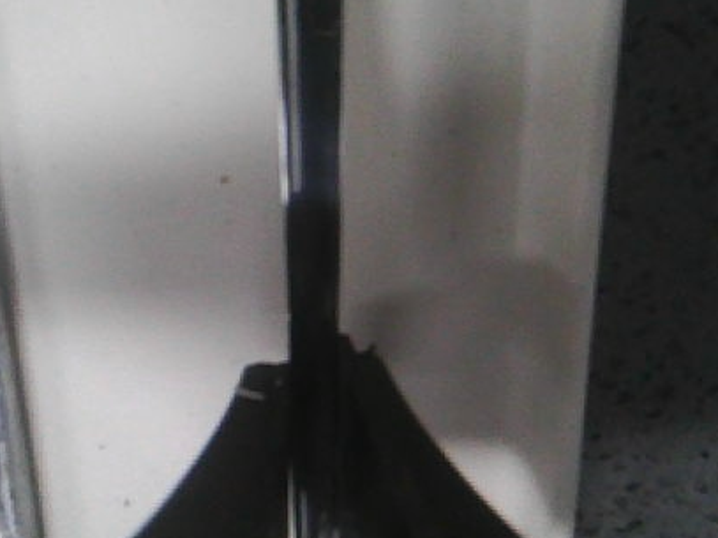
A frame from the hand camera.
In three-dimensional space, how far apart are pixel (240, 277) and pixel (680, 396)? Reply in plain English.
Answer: Straight line: 69 millimetres.
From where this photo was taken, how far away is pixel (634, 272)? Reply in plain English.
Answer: That's 131 millimetres.
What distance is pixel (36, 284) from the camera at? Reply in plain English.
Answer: Its depth is about 133 millimetres.
